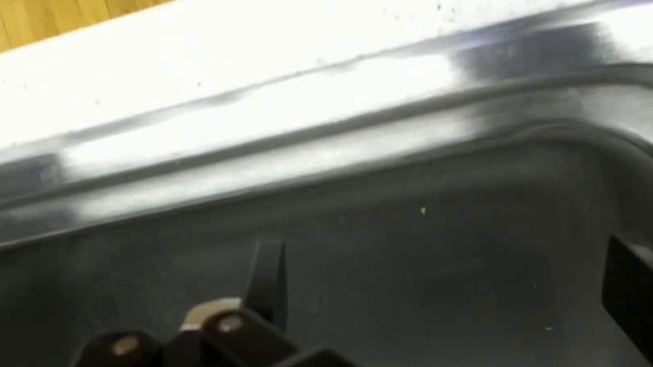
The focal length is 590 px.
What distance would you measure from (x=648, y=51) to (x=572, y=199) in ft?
0.492

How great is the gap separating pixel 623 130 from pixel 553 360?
0.654ft

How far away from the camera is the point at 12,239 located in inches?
10.97

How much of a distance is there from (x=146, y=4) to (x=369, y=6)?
1.056 meters

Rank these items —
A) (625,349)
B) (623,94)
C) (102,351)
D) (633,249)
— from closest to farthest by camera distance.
(102,351) < (633,249) < (623,94) < (625,349)

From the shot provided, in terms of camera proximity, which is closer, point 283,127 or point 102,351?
point 102,351

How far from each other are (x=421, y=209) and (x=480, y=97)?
150 mm

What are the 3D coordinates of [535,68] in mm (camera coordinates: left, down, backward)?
(-73, -40, -207)

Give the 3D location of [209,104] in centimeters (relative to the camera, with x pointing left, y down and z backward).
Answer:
(4.7, -3.2, -23.9)

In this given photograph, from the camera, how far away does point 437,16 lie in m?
0.214

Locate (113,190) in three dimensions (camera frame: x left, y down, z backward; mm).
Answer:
(93, 3, -259)

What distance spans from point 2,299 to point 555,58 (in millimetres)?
306

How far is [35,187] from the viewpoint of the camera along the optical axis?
0.263m

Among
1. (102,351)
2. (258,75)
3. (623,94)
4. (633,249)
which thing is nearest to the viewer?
(102,351)

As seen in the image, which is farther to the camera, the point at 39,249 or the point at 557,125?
the point at 39,249

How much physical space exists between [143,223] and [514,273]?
238 mm

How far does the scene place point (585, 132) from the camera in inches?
8.51

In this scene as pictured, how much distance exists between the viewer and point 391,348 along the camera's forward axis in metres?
0.383

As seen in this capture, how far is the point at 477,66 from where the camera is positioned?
0.694ft

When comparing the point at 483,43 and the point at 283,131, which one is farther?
the point at 283,131

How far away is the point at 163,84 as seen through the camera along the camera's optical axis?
242 millimetres

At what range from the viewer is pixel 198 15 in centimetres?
23.3

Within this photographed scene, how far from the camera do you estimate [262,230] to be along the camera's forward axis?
0.382 metres
